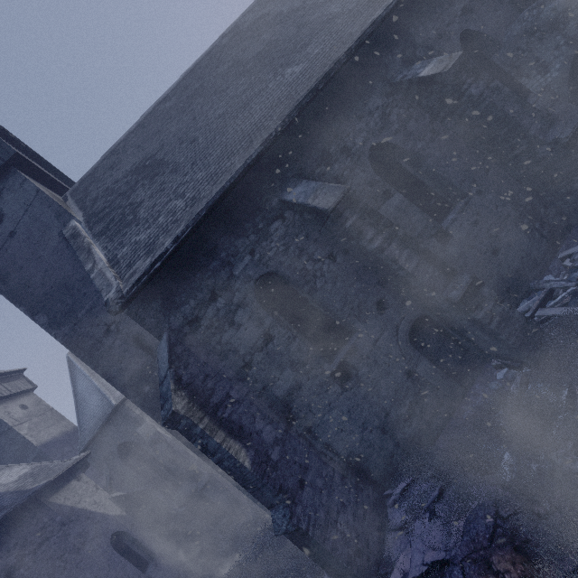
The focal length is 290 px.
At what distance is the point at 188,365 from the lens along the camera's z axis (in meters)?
5.81

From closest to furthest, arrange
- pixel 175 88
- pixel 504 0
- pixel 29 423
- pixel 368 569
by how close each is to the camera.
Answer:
pixel 368 569 < pixel 504 0 < pixel 175 88 < pixel 29 423

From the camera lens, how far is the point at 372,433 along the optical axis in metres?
6.39

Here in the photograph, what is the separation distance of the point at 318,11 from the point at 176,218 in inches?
327

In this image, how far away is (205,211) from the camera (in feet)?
19.8

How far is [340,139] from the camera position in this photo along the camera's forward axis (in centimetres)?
716

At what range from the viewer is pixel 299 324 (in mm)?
6875

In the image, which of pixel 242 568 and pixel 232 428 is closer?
pixel 232 428

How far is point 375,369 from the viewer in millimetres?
6562

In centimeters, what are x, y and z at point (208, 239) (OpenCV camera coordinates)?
(-185, -113, 661)

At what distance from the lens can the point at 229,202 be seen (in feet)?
22.1

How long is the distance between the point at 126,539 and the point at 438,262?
15.6 m

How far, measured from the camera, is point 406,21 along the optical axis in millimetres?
7715

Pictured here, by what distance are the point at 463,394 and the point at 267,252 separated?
5578 mm

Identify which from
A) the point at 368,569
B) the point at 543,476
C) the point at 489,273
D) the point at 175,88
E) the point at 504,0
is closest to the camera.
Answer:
the point at 543,476

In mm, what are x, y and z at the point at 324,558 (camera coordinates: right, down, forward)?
(620, 4682, 5020)

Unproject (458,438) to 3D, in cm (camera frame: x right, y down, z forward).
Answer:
(328, 290, 560)

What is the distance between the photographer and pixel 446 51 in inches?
303

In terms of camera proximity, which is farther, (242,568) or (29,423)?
(29,423)

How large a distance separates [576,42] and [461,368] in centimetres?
810

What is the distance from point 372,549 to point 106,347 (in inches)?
322

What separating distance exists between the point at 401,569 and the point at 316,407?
2.87 metres

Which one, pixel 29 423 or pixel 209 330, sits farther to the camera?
pixel 29 423
